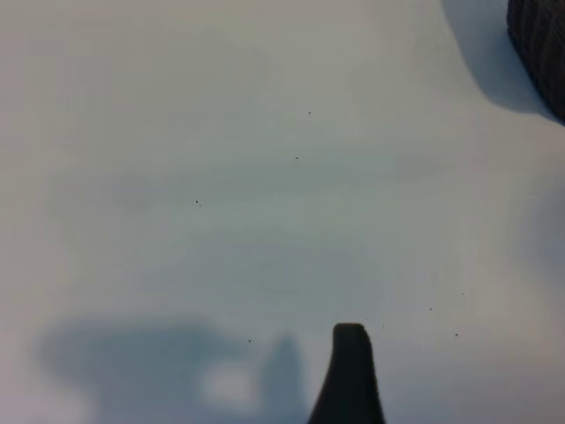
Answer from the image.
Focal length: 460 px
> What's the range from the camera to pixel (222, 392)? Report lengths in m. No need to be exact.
0.26
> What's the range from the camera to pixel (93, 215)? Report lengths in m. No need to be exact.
0.32
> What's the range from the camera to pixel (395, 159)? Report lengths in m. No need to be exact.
0.35
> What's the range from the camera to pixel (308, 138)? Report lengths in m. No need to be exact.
0.35
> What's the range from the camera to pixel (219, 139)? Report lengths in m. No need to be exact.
0.35
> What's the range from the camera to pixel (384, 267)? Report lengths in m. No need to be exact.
0.30
